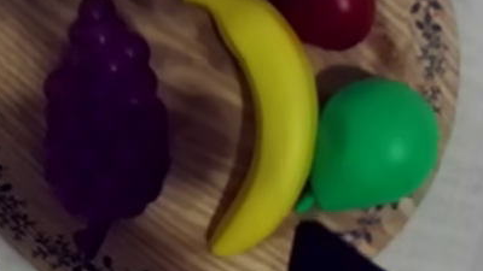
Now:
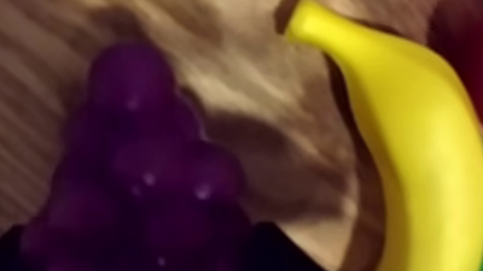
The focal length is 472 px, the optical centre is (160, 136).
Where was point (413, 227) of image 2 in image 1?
[259, 89]
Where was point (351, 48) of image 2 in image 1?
[214, 0]
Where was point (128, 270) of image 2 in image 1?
[99, 88]
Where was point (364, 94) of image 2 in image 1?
[221, 22]
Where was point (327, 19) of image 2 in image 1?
out of view
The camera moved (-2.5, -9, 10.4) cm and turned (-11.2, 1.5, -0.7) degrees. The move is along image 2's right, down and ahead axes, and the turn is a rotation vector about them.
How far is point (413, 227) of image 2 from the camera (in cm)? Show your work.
Match in image 1: (259, 89)
Lens distortion: too large to triangulate
Depth ≈ 11.1 cm
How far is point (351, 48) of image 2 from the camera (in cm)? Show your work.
Match in image 1: (214, 0)
Lens distortion: too large to triangulate
Depth ≈ 10.8 cm
